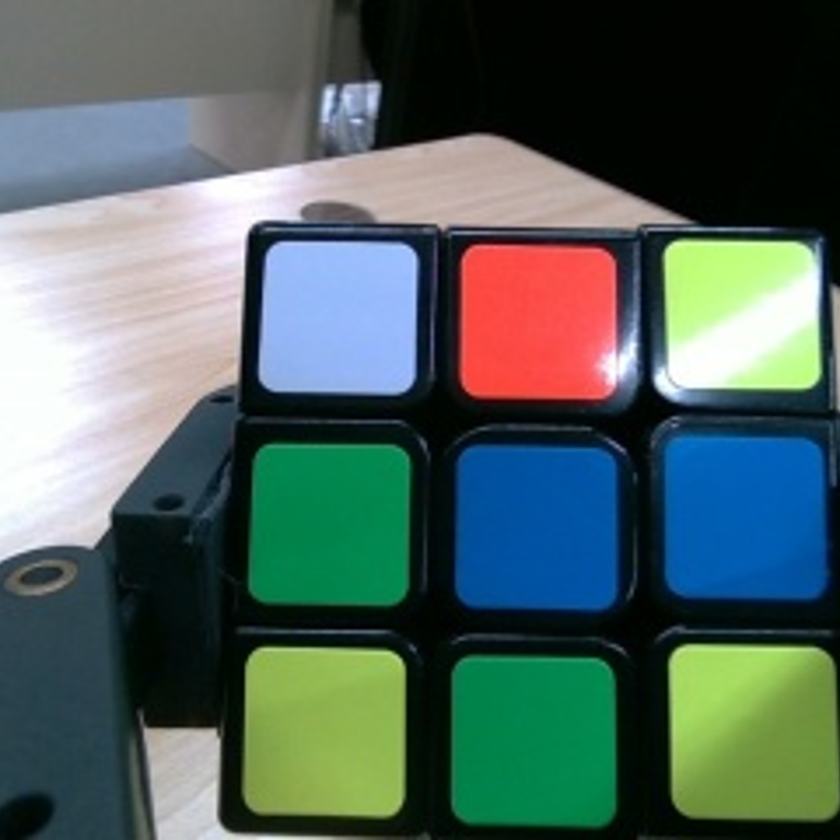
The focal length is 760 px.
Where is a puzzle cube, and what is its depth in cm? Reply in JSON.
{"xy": [537, 526], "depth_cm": 7.6}
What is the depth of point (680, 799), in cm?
7.0
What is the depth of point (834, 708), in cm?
7.1
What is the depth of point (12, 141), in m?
1.984
